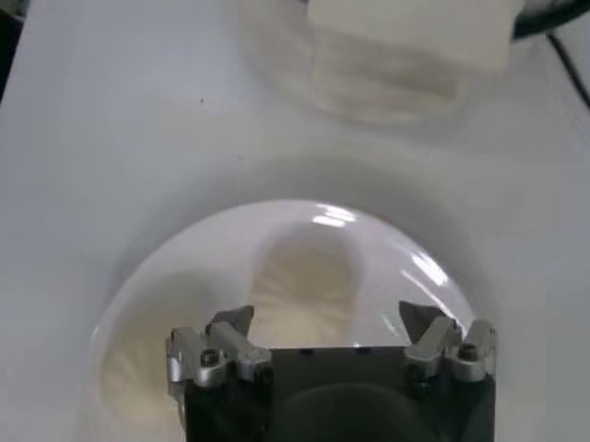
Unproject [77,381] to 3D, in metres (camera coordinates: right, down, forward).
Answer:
(-0.171, 0.126, 0.321)

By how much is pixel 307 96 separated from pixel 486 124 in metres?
0.169

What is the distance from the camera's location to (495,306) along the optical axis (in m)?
0.341

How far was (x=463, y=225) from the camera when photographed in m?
0.349

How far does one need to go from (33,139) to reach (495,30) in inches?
13.94

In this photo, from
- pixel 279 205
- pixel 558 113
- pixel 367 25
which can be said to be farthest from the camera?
pixel 558 113

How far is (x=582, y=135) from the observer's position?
1.196 ft

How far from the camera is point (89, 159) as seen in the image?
0.345 metres

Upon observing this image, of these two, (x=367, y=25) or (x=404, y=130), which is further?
(x=404, y=130)

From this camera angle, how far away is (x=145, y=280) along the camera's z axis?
0.308 metres

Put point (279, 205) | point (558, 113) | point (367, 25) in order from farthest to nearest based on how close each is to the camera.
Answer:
point (558, 113), point (279, 205), point (367, 25)

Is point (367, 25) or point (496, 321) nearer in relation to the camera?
point (367, 25)

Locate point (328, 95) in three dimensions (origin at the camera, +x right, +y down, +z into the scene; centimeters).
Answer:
(3.1, -11.2, 35.6)

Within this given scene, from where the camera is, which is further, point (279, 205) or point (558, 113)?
point (558, 113)

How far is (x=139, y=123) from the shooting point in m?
0.351

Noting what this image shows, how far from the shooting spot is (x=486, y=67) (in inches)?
6.46

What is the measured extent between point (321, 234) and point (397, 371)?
0.614 ft

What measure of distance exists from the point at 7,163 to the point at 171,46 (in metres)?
0.168

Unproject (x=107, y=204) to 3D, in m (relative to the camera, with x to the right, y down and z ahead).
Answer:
(-0.155, -0.013, 0.340)

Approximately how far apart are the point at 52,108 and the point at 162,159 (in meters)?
0.103

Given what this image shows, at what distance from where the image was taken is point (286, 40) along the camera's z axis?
1.181ft

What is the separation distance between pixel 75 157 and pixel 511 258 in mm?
389

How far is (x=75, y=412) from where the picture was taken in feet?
1.043
